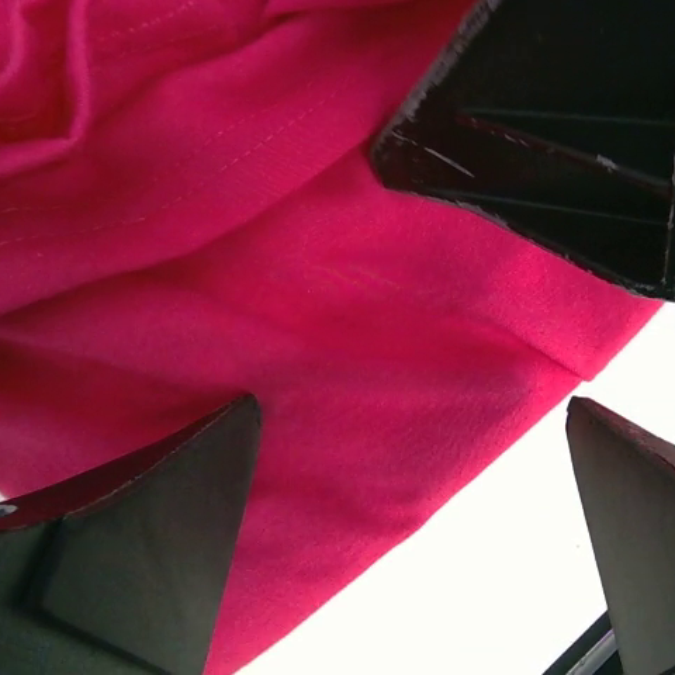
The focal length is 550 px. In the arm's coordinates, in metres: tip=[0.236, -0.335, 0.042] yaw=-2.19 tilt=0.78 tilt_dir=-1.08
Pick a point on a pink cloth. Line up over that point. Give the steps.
Pink cloth: pixel (187, 242)
Spot straight below the gripper: (399, 414)
Error right in the picture ≈ -0.052 m
Error up in the picture ≈ 0.047 m
Picture right, in the arm's axes = (cos(yaw), sin(yaw)) = (cos(-2.19), sin(-2.19)) = (-0.580, -0.814)
Picture up, in the arm's axes = (-sin(yaw), cos(yaw)) = (0.814, -0.580)
Move = error right × picture right + error up × picture up = -0.052 × (-0.580, -0.814) + 0.047 × (0.814, -0.580) = (0.068, 0.015) m
Goal = tip + move = (0.236, -0.335) + (0.068, 0.015) = (0.304, -0.320) m
Length of the move = √(0.068² + 0.015²) = 0.070 m
Lined up to begin with (within 0.02 m)? 0.070 ≥ 0.02, so no
